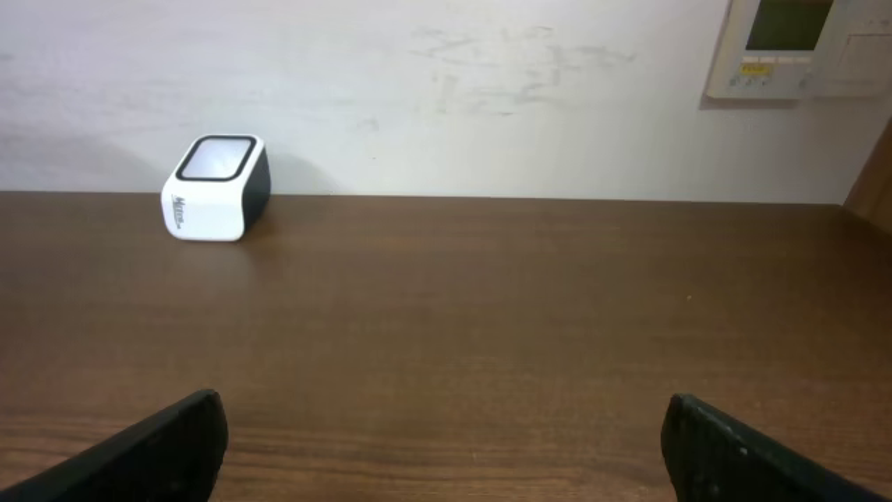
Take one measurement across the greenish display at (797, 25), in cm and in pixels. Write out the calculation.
Physical span ≈ 8.2 cm
Opposite edges: (753, 25), (823, 25)
Span in the image = 823 - 753 = 70 px
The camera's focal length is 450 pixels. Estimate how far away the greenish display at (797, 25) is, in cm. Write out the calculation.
Depth = focal length * physical span / span in the image = 450 * 8.2 / 70 = 52.7 cm
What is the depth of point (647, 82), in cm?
56.4
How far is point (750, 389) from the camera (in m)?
0.33
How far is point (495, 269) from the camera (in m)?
0.47
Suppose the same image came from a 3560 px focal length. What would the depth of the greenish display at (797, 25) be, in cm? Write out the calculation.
Depth = focal length * physical span / span in the image = 3560 * 8.2 / 70 = 417.0 cm
